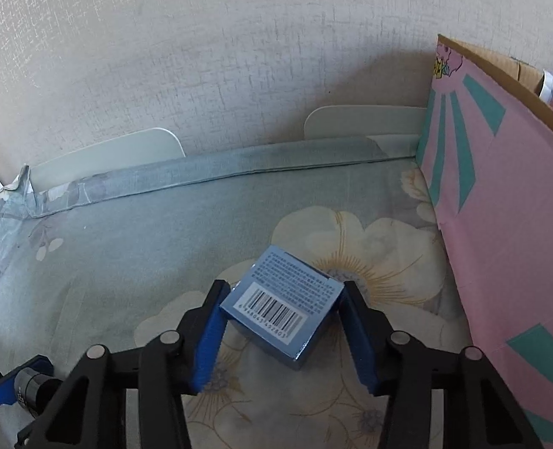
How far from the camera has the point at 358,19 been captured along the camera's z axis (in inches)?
4.70

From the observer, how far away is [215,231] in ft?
0.539

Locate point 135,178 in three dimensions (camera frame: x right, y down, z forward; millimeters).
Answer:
(-124, -40, 201)

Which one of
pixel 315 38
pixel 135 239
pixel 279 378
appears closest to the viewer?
pixel 279 378

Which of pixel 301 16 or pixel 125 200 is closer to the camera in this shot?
pixel 301 16

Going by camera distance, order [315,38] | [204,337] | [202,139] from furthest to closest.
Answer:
1. [202,139]
2. [315,38]
3. [204,337]

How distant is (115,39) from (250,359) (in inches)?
8.85

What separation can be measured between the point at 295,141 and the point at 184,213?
102 millimetres

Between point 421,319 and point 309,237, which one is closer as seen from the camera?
point 421,319

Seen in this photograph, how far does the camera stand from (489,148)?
0.085 m

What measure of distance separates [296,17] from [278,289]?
0.157 meters

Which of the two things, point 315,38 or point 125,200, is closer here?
point 315,38

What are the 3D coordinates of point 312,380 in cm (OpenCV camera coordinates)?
(1.6, 7.1, 10.2)

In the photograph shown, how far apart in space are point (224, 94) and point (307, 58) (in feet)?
0.210

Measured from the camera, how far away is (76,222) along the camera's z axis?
0.190m

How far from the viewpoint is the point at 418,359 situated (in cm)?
6.1

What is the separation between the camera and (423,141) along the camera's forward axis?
0.163 m

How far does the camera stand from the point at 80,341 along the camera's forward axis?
0.118 m

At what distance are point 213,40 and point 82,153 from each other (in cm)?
17.3

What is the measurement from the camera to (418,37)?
12.0 cm

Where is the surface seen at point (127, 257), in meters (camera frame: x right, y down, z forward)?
(-0.104, 0.024, 0.158)

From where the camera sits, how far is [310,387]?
0.327ft

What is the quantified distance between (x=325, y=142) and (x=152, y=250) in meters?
0.147
